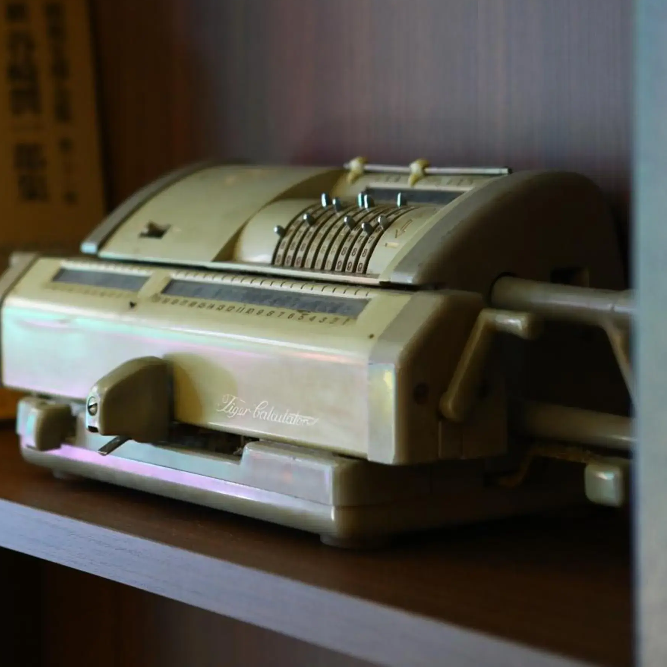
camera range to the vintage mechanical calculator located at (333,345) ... 82.7 centimeters
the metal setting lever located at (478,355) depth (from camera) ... 81.3 centimeters
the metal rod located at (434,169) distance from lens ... 91.6 centimeters
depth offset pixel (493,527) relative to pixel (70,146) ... -32.3 centimeters
